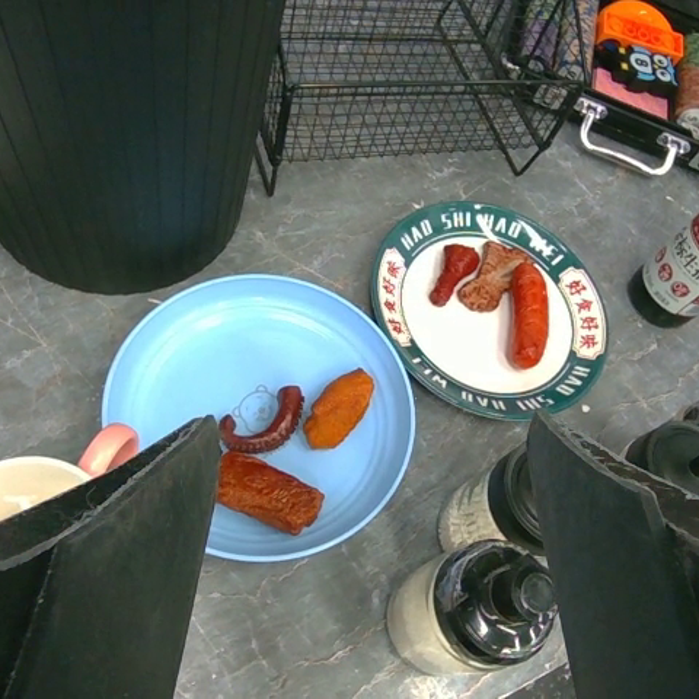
**need width of the green-rimmed plate at column 452, row 341
No need to be exact.**
20 cm

**What depth would a depth sensor at the camera report for the pink-handled mug at column 19, row 481? No need to be exact.**
29 cm

**Where along the depth axis is the pink handle at column 112, row 444, counting from the camera? No need to be exact.**
31 cm

**What's the distance to the blue plate at column 255, row 334 from the camera position? No need to be exact.**
45 cm

